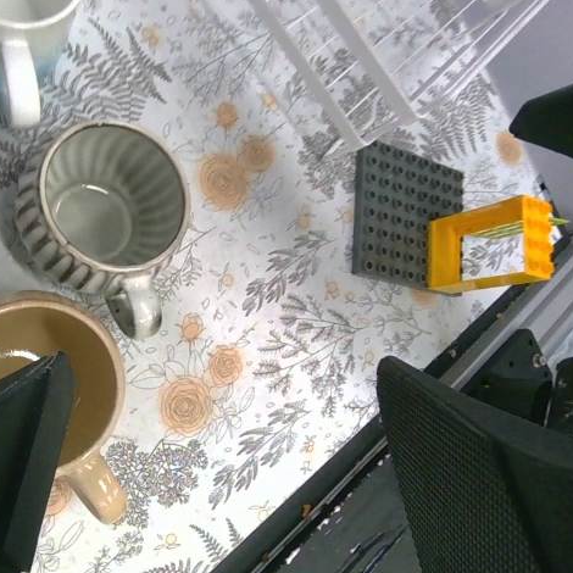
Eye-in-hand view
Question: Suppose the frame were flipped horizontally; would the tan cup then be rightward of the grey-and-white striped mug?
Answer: yes

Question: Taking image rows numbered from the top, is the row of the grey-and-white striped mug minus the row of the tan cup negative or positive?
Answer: negative

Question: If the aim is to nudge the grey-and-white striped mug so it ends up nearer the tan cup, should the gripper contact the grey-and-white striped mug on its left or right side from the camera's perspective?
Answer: right

